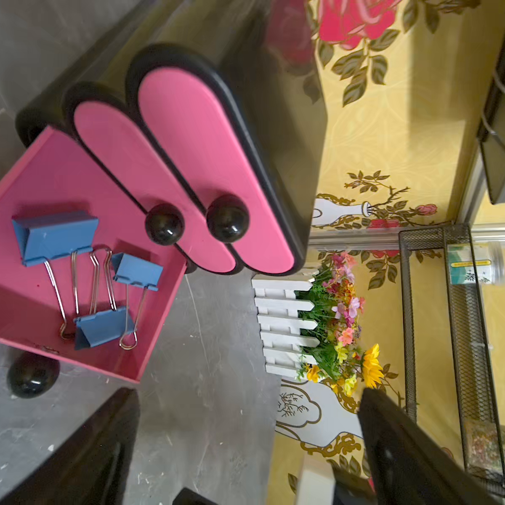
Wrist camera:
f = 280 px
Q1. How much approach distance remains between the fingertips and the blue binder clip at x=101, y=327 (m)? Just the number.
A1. 0.129

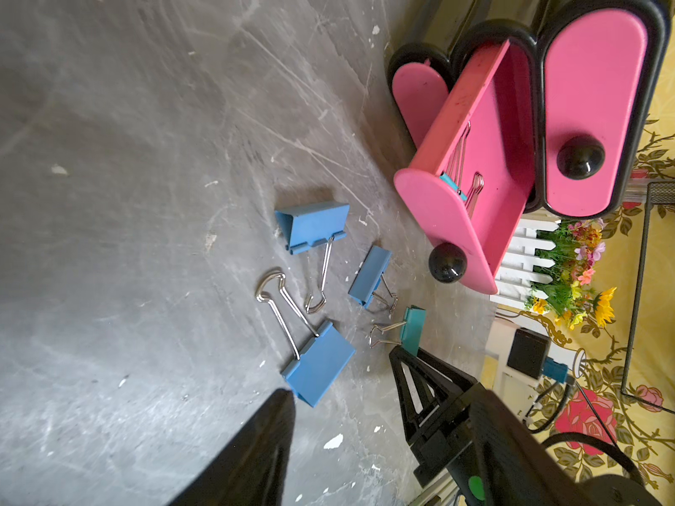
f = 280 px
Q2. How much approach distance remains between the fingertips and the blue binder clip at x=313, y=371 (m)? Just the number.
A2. 0.088

